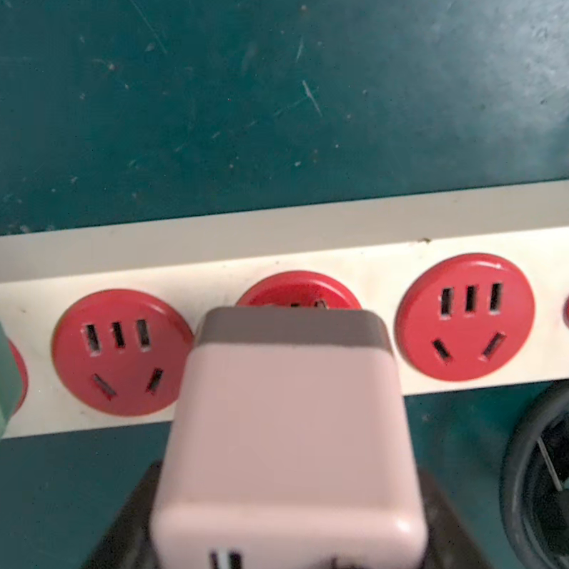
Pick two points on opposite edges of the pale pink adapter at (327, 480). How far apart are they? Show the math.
Real size ≈ 4.0 cm
Edge pixels: (168, 441), (424, 505)
Size in the image = √((424 − 168)² + (505 − 441)²) = 264 px
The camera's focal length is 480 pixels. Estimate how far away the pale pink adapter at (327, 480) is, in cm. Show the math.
Depth = focal length × real size / size in the image = 480 × 4.0 / 264 = 7.3 cm
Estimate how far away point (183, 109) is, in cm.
12.7
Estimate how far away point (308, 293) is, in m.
0.119
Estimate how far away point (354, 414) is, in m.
0.080
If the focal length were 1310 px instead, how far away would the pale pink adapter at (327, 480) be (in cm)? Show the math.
Depth = focal length × real size / size in the image = 1310 × 4.0 / 264 = 19.8 cm
